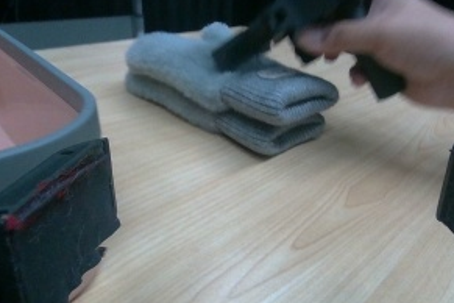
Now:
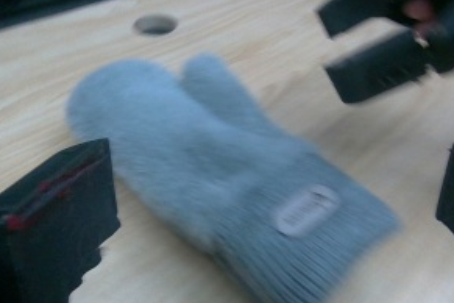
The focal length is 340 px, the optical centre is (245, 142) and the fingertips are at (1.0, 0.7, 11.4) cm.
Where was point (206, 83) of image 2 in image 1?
[215, 38]
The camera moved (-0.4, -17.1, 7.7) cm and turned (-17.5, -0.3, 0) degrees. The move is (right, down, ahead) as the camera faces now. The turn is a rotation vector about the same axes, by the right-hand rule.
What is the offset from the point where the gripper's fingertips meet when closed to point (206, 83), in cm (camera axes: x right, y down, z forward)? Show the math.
Same point in image 1: (215, 38)
Lens distortion: small
With the camera's turn undone = (215, 38) rotated by (17.5, 0.3, 0) degrees = (212, -92)
Shift in y = -92 - 83 = -175 px
Pixels from centre = -92 - 142 = -234 px
Depth = (focal length · move down - pixels from centre · move ahead) / shift = (340 · (-17.1) - (-234) · 7.7) / (-175) = (-5814 - (-1801.8)) / (-175) = -4012.2 / (-175) = 22.9 cm
Right of the camera = (x - centre x) · depth / focal length = (206 - 245) · 22.9 / 340 = -2.6 cm
Down from the camera = (y - centre y) · depth / focal length = (83 - 142) · 22.9 / 340 = -4.0 cm
From the fingertips = (right, down, depth) - fingertips = (-2.6, -4.0, 22.9) - (1.0, 0.7, 11.4) = (-3.6, -4.7, 11.5) cm
Between the fingers? no
